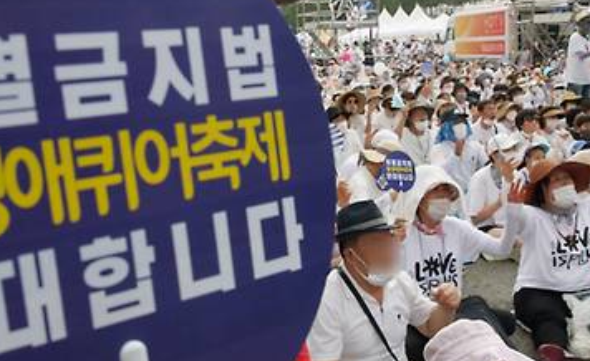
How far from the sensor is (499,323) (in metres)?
4.84

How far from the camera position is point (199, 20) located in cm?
109

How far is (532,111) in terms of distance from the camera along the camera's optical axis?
9734mm

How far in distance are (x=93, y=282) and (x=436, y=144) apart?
900 cm

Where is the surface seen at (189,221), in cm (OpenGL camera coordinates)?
(-15, -6, -106)

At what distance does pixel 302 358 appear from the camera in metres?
4.58

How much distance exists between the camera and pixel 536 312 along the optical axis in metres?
5.39

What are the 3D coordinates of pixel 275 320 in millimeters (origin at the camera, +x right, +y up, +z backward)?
(-29, -213, -1158)

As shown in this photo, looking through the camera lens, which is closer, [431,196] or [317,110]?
[317,110]

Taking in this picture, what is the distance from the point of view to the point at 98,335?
0.98 metres

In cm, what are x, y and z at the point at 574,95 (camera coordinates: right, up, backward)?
(529, 162, -1437)

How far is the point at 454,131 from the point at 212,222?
8.77 meters

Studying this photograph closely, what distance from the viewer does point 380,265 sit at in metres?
3.48

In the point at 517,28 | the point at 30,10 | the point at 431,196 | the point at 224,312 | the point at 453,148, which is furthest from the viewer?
the point at 517,28

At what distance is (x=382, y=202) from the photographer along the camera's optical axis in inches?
226

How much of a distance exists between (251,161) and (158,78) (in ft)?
0.61

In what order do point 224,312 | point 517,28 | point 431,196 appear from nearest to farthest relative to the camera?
1. point 224,312
2. point 431,196
3. point 517,28

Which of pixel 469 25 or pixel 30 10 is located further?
pixel 469 25

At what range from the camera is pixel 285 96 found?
1181 millimetres

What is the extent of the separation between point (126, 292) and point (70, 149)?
20cm

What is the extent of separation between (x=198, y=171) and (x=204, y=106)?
0.09 meters

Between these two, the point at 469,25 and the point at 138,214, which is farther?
the point at 469,25

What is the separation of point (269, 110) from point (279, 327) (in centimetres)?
33
